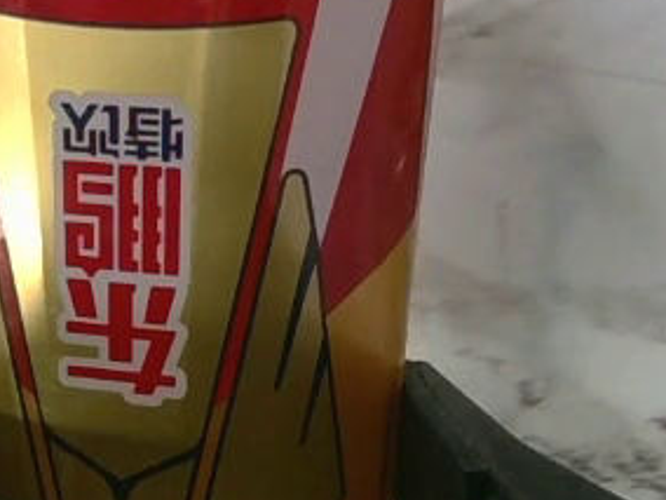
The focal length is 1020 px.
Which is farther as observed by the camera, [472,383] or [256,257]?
[472,383]

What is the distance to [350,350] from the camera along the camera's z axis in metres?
0.119

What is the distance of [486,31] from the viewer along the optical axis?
0.232m

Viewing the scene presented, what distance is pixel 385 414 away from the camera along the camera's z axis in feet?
0.420

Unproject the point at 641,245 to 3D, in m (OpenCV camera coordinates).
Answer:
(0.066, -0.001, 0.229)

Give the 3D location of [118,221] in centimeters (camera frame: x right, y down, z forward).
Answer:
(-2.3, -0.3, 10.5)

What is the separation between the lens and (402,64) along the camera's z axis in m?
0.110

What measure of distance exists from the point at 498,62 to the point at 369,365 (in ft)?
0.421

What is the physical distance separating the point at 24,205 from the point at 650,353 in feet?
0.540

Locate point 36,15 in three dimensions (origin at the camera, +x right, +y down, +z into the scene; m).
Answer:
(-0.030, -0.024, 0.100)

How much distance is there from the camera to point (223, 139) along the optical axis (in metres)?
0.103

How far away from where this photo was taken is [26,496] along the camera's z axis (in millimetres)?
118

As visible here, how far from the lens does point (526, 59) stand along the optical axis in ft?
0.757

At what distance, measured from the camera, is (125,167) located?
0.339ft

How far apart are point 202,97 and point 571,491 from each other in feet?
0.170

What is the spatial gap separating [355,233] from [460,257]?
13.1 centimetres

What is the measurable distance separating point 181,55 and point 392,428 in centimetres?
5.7

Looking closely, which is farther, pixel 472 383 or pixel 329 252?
pixel 472 383

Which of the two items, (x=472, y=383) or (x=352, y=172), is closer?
(x=352, y=172)

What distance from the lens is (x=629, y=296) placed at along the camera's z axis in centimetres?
23.2

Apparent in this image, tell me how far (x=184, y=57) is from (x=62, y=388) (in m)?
0.040
